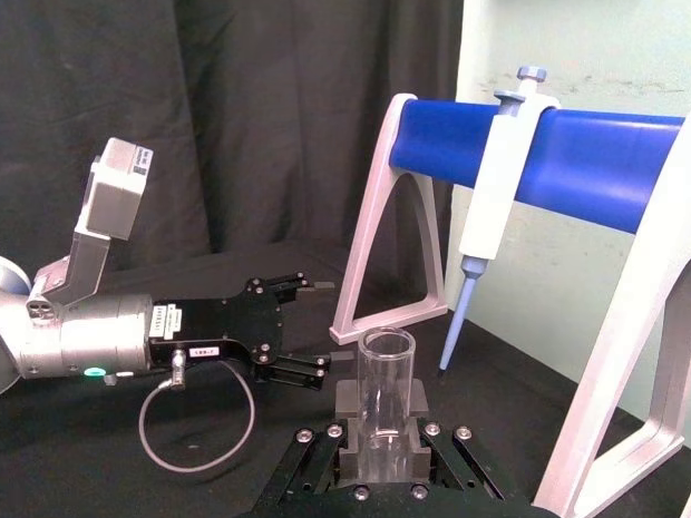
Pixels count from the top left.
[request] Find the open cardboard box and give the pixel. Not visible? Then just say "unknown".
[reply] unknown
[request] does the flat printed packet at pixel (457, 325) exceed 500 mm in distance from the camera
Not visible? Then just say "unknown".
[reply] unknown
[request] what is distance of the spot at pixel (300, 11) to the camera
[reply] 690 mm
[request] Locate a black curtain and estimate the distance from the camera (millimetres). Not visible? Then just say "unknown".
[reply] (213, 99), 686 mm
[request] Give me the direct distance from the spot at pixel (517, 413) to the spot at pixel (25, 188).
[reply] 686 mm
